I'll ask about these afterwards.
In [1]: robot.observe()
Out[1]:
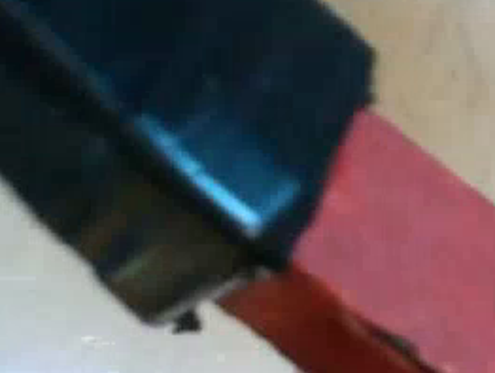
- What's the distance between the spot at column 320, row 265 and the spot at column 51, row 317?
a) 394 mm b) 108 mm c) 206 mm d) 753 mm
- c
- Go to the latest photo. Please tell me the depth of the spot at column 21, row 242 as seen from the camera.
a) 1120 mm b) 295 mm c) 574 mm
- b
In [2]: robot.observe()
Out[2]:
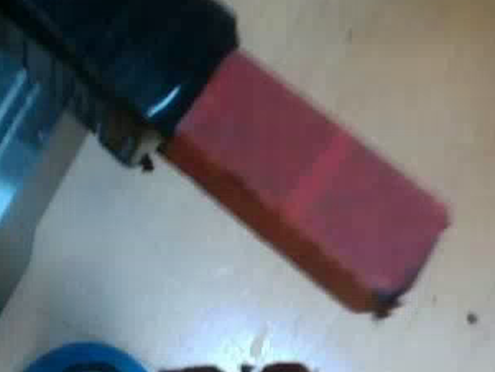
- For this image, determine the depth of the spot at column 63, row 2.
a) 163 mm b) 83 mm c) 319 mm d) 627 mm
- a
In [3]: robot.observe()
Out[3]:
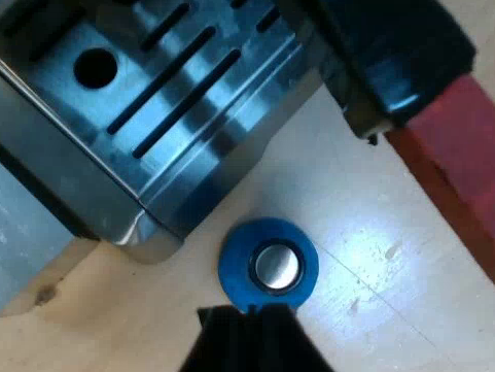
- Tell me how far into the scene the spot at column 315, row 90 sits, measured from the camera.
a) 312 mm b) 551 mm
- a
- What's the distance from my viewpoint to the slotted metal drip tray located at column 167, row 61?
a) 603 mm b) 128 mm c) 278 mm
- c
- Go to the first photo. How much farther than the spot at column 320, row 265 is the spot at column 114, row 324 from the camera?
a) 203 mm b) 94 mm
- a
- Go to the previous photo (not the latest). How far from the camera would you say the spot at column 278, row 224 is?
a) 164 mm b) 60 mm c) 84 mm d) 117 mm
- a
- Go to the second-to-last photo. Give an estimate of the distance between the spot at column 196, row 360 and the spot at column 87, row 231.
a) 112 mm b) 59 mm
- b
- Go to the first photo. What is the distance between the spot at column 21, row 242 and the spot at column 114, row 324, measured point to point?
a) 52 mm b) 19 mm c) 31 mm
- c
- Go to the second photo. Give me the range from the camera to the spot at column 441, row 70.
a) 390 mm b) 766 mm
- a
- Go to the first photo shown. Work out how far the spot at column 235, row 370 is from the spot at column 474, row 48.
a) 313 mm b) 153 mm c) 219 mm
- b
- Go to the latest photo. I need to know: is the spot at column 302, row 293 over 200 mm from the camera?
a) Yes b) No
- a
